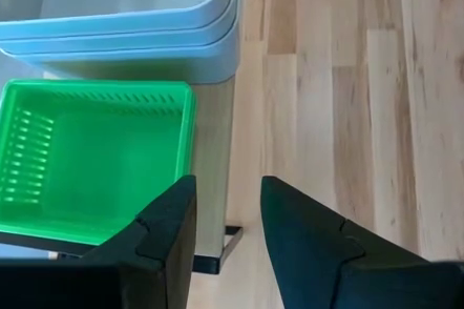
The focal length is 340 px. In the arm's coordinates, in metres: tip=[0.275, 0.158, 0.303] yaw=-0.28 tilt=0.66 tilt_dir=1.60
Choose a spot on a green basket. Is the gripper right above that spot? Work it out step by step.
Green basket: at (90, 151)
Going straight down, the gripper lands at: (276, 220)
Offset right in the image ≈ -0.156 m
Offset up in the image ≈ 0.058 m
Image right, in the arm's axes = (cos(yaw), sin(yaw)) = (cos(-0.28), sin(-0.28)) = (0.961, -0.276)
Image up, in the arm's axes = (-sin(yaw), cos(yaw)) = (0.276, 0.961)
Move = offset right × image right + offset up × image up = -0.156 × (0.961, -0.276) + 0.058 × (0.276, 0.961) = (-0.134, 0.099) m
New position = tip + move = (0.275, 0.158) + (-0.134, 0.099) = (0.141, 0.257) m
Distance to move = √((-0.134)² + 0.099²) = 0.167 m
Lined up (within 0.02 m)? 0.167 ≥ 0.02, so no
